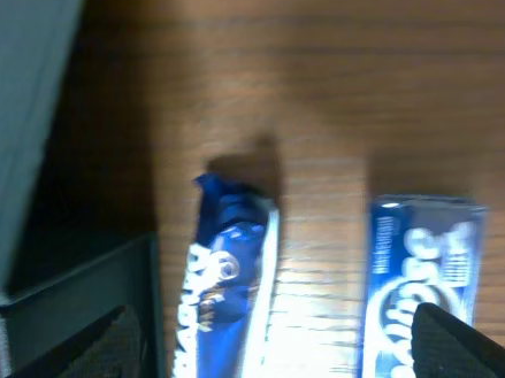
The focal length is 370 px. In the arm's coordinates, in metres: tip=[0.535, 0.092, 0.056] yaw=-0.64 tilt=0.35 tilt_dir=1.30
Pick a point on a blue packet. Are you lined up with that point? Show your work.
Blue packet: at (231, 260)
Spot straight below the gripper: (290, 263)
Error right in the picture ≈ -0.020 m
Error up in the picture ≈ 0.008 m
Picture right, in the arm's axes = (cos(yaw), sin(yaw)) = (cos(-0.64), sin(-0.64)) = (0.802, -0.597)
Picture up, in the arm's axes = (-sin(yaw), cos(yaw)) = (0.597, 0.802)
Move = error right × picture right + error up × picture up = -0.020 × (0.802, -0.597) + 0.008 × (0.597, 0.802) = (-0.011, 0.018) m
Goal = tip + move = (0.535, 0.092) + (-0.011, 0.018) = (0.524, 0.110) m
Length of the move = √((-0.011)² + 0.018²) = 0.021 m
Lined up (within 0.02 m)? 0.021 ≥ 0.02, so no
